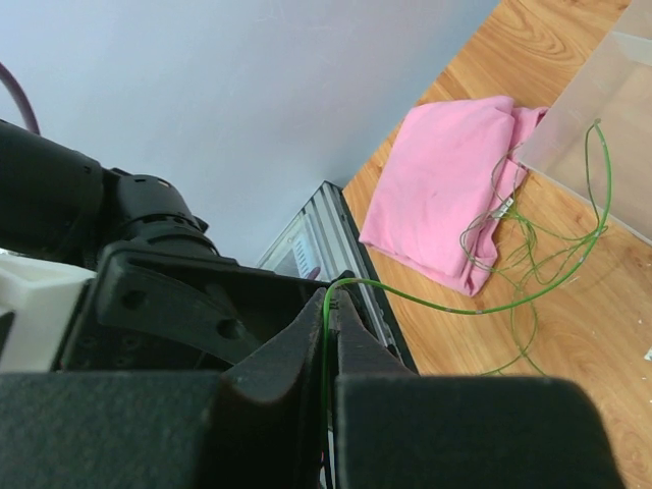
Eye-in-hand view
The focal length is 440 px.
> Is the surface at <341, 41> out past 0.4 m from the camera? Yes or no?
Yes
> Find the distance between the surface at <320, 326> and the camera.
The depth is 0.108 m.
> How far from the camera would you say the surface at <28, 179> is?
Estimated at 0.197 m.
